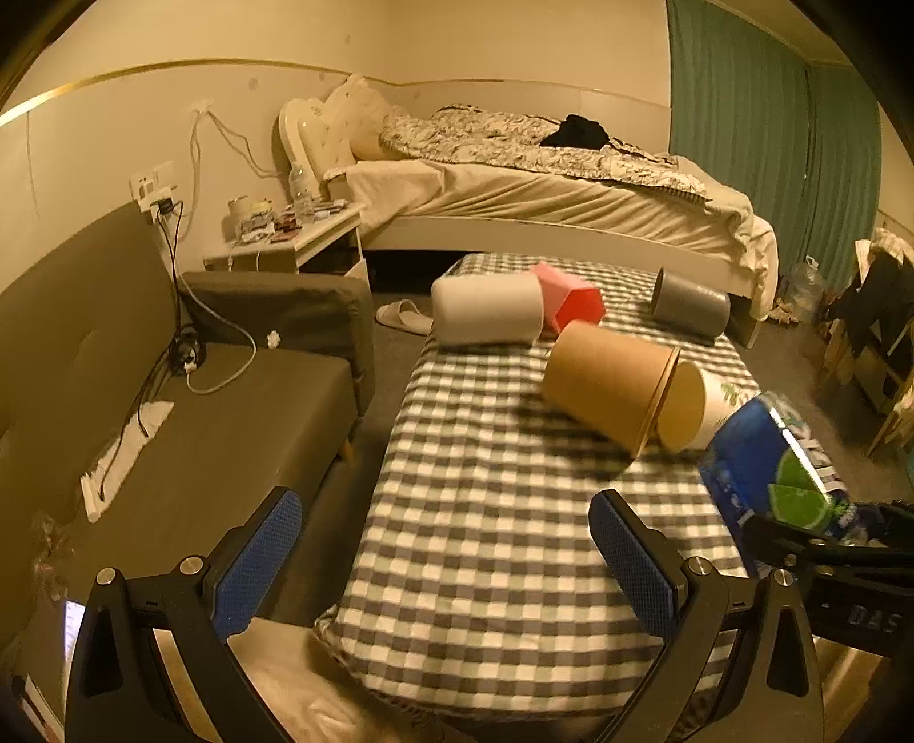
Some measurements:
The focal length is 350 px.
Input: Someone told to hand over the right one of the dark grey cylinder @ [680, 303] and the light grey cylinder @ [493, 308], as seen in this photo, gives the dark grey cylinder @ [680, 303]. Was that wrong?
Output: no
Input: To move the dark grey cylinder @ [680, 303] onto the spot of the light grey cylinder @ [493, 308] by the shortest path, which way does it go in the image, left or right?
Output: left
Input: Moving straight from the camera at a steady speed, which of the brown paper cup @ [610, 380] or the dark grey cylinder @ [680, 303] would be reached sooner?
Output: the brown paper cup
Input: Dragging both straight at the camera, does the brown paper cup reach it after the dark grey cylinder @ [680, 303]?
Output: no
